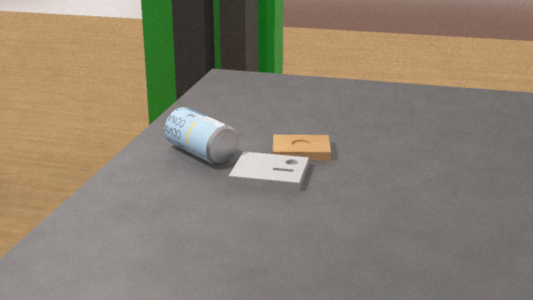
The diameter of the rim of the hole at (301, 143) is 32 mm.
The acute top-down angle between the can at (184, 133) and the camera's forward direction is 43°.
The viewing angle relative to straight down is 66°.
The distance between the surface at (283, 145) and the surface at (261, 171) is 104 mm.
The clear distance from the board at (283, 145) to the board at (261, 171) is 8 mm.
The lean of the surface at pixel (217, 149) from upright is 0°.
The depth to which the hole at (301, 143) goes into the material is 4 mm.
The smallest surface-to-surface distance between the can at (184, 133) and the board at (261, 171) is 11 mm.
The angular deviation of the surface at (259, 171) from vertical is 90°.
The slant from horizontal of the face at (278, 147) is 2°.
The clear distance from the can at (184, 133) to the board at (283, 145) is 58 mm.
